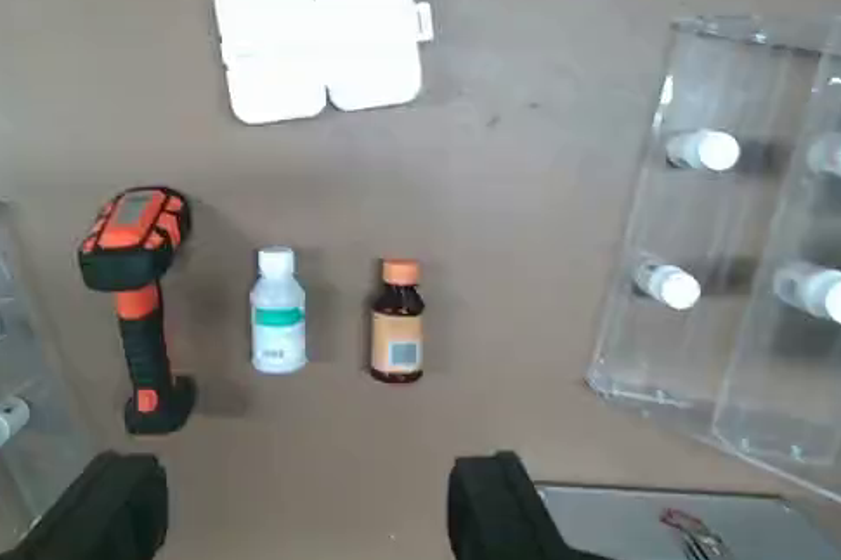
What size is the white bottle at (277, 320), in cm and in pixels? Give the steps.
Real size ≈ 10.3 cm
Edge pixels: (275, 246), (279, 373)
Size in pixels = √((279 - 275)² + (373 - 246)²) = 127 px
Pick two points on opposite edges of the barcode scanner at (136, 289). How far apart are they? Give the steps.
Real size ≈ 19.8 cm
Edge pixels: (134, 188), (139, 434)
Size in pixels = √((139 - 134)² + (434 - 188)²) = 246 px
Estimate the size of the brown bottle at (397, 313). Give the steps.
Real size ≈ 10.0 cm
Edge pixels: (395, 382), (399, 261)
Size in pixels = √((399 - 395)² + (382 - 261)²) = 121 px
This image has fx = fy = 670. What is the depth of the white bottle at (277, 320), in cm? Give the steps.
Distance from the camera = focal length × real size / size in pixels = 670 × 10.3 / 127 = 54.3 cm
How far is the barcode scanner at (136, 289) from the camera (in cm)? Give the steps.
Distance from the camera = focal length × real size / size in pixels = 670 × 19.8 / 246 = 53.9 cm
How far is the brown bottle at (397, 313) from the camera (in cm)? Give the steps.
Distance from the camera = focal length × real size / size in pixels = 670 × 10.0 / 121 = 55.4 cm
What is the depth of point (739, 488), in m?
0.600
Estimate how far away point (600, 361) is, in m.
0.582
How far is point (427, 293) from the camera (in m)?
0.577
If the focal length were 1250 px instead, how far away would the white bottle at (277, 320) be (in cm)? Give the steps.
Distance from the camera = focal length × real size / size in pixels = 1250 × 10.3 / 127 = 101.4 cm
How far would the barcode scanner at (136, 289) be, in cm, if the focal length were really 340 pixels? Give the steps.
Distance from the camera = focal length × real size / size in pixels = 340 × 19.8 / 246 = 27.4 cm
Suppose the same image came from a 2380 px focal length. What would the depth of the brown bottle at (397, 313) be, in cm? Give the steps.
Distance from the camera = focal length × real size / size in pixels = 2380 × 10.0 / 121 = 196.7 cm
